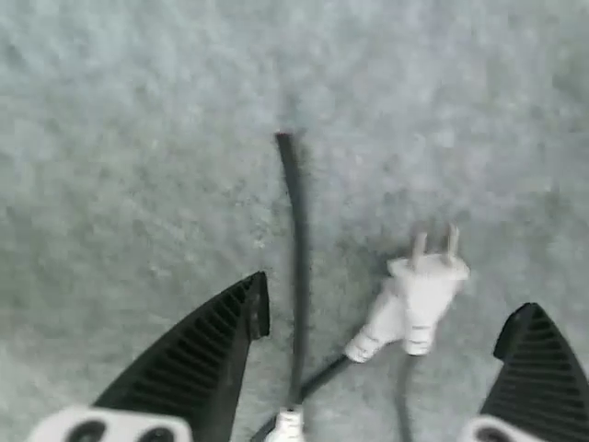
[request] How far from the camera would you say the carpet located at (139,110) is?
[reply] The carpet located at (139,110) sits about 0.139 m away.
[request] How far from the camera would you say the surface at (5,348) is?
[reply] The surface at (5,348) sits about 0.184 m away.
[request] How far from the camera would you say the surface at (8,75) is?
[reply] The surface at (8,75) sits about 0.135 m away.
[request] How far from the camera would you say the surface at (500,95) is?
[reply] The surface at (500,95) sits about 0.135 m away.
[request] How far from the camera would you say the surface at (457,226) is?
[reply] The surface at (457,226) sits about 0.156 m away.
